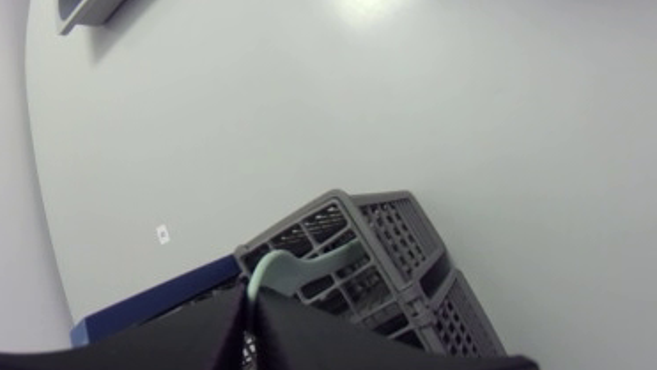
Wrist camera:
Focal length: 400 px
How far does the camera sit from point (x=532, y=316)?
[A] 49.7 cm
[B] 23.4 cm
[B]
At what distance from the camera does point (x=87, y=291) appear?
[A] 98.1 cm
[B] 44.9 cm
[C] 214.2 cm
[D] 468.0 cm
[B]
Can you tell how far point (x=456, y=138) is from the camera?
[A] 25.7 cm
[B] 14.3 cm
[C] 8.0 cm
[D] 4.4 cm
[A]
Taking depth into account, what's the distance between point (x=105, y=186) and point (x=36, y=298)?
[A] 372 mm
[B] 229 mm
[B]
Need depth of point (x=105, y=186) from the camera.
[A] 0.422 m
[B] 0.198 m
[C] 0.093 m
[A]
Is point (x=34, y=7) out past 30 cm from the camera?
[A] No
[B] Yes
[B]
